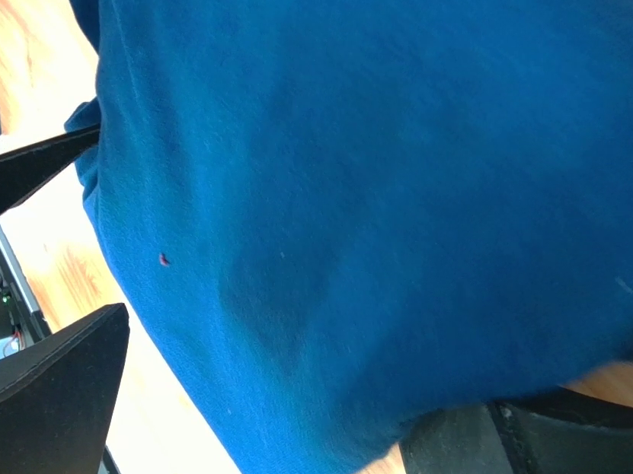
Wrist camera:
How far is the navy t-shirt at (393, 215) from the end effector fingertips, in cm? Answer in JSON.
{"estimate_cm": 5.9}
